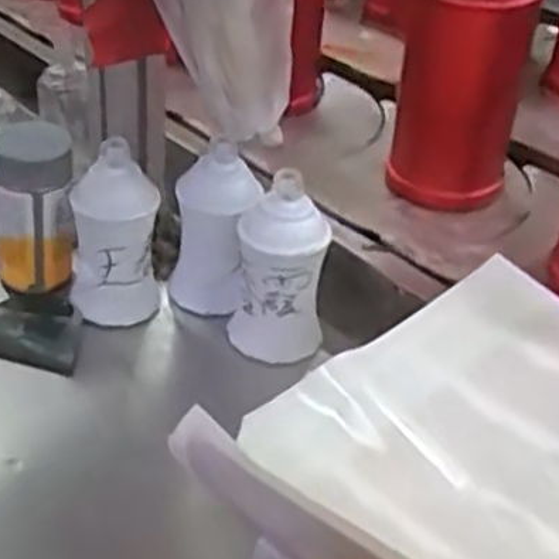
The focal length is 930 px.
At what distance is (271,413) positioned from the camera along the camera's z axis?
17.60 inches

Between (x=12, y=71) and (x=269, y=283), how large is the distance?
0.516 meters

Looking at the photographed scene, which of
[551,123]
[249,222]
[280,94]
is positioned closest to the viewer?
[280,94]

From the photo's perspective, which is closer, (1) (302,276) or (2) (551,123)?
(1) (302,276)

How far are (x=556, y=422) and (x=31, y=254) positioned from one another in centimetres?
34.0

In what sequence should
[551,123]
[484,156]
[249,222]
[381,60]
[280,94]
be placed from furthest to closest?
[381,60], [551,123], [484,156], [249,222], [280,94]

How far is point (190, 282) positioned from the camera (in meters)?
0.625

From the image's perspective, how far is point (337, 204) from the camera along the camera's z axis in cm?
69.8

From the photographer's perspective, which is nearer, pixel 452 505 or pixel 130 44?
pixel 452 505

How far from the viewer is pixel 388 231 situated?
0.671 meters

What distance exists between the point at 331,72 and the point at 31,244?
1.306 feet

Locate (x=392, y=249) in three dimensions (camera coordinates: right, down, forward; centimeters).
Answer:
(7.7, -2.1, 64.9)

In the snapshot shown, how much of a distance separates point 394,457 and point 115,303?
238 millimetres

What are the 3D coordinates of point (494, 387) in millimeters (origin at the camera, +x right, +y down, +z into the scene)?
(110, 55, 495)

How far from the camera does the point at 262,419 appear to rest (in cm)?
44.5

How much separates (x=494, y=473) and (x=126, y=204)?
0.861 feet

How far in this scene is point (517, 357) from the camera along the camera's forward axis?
509mm

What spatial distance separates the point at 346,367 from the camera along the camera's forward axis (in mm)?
474

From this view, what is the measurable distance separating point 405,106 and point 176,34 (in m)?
0.234

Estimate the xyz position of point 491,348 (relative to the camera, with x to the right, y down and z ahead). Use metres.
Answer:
(0.113, 0.037, 0.510)

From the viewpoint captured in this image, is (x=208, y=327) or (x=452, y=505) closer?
(x=452, y=505)

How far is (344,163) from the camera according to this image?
2.468 feet

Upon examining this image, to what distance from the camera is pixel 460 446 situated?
1.525 ft
